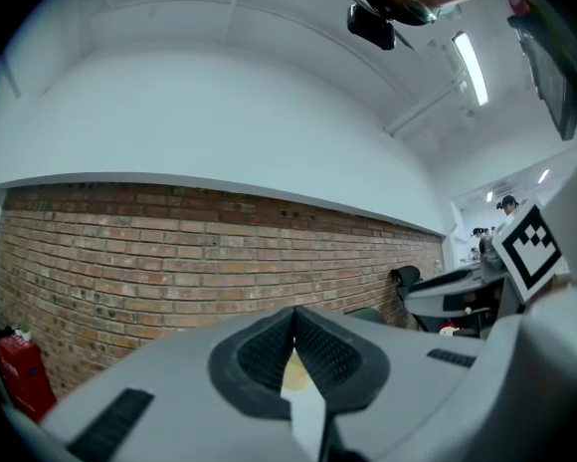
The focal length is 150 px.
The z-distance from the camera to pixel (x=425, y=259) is 1510 mm.
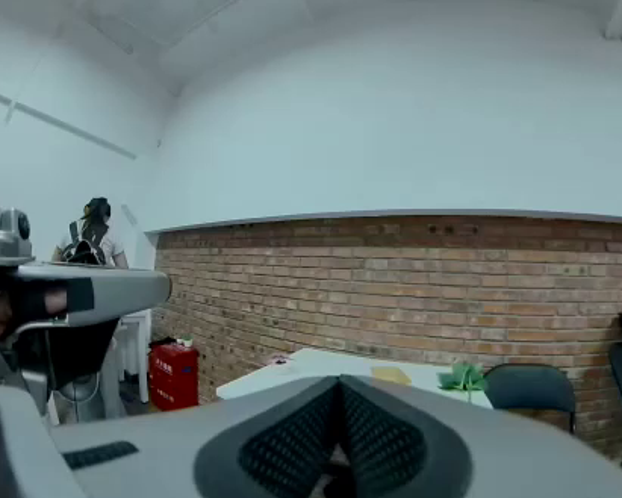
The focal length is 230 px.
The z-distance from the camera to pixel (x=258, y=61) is 1598 mm.
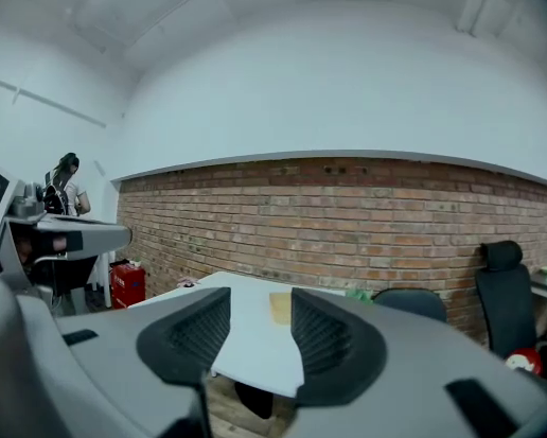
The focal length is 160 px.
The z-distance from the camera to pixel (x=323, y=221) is 805 mm.
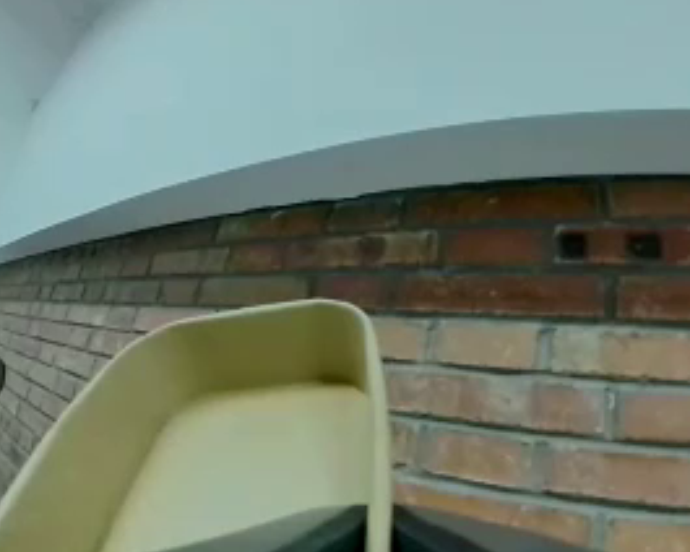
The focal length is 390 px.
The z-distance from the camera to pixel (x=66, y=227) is 805 mm.
